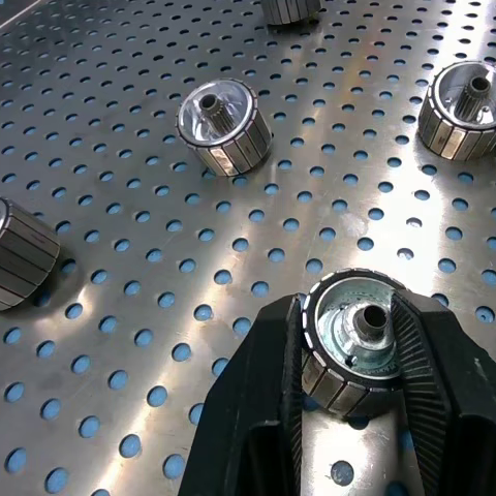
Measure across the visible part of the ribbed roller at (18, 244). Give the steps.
Actual span ≈ 3.4 cm
Endpoints: (18, 206), (18, 303)
Apparent span = 303 - 206 = 97 px
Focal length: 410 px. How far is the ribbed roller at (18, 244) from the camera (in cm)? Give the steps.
Distance = focal length × actual span / apparent span = 410 × 3.4 / 97 = 14.4 cm
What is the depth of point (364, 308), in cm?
10.5
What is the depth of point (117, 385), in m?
0.13
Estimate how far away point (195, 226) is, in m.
0.16
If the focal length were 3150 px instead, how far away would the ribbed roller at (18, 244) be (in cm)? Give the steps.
Distance = focal length × actual span / apparent span = 3150 × 3.4 / 97 = 110.4 cm
